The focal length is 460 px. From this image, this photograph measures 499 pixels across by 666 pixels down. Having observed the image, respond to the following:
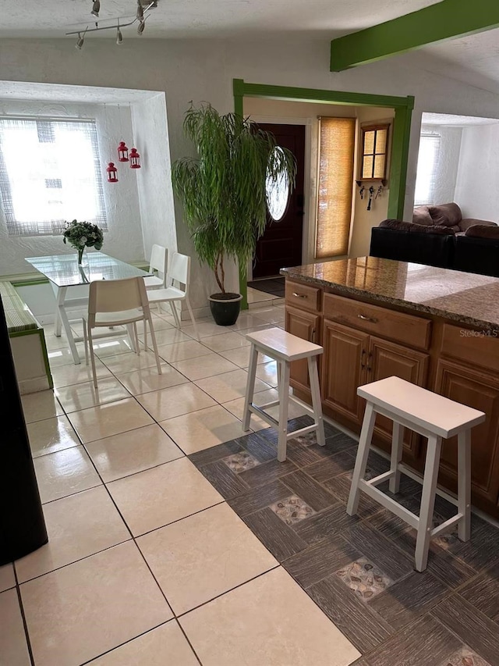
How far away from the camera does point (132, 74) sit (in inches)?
155

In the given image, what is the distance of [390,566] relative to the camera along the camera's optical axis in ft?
5.59

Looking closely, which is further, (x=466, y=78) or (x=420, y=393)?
(x=466, y=78)

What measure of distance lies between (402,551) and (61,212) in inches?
185

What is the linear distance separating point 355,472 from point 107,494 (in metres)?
1.15

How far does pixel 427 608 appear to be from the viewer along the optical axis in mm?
1534

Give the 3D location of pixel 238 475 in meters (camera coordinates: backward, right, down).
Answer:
(-2.25, -0.06, 0.70)

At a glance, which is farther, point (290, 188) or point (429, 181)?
point (429, 181)

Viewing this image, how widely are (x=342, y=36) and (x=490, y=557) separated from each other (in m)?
4.84

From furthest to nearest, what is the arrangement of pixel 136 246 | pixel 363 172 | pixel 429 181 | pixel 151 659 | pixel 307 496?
pixel 429 181
pixel 363 172
pixel 136 246
pixel 307 496
pixel 151 659

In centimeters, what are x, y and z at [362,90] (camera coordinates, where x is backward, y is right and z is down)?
(-524, 130, -278)

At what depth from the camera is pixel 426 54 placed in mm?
5477

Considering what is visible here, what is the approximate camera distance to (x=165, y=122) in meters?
4.25

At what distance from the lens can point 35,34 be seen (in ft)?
11.2

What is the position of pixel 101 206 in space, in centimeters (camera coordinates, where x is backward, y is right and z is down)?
(-520, -169, -144)

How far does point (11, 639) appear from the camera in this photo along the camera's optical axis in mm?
1467

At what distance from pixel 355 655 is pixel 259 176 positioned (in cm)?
350

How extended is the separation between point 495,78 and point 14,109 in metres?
5.96

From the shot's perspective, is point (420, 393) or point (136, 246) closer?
point (420, 393)

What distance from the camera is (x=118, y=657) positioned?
1.40m

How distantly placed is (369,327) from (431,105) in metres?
4.97

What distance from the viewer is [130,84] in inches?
155

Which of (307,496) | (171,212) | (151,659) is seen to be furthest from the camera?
(171,212)
